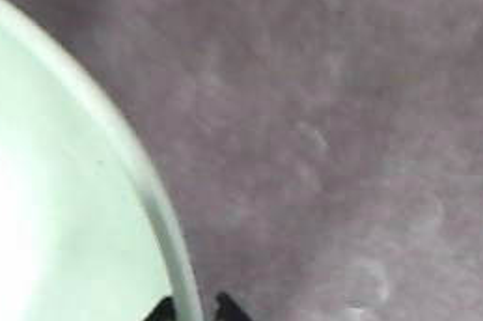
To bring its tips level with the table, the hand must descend 85 mm.
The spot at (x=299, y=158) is 0 mm above the table.
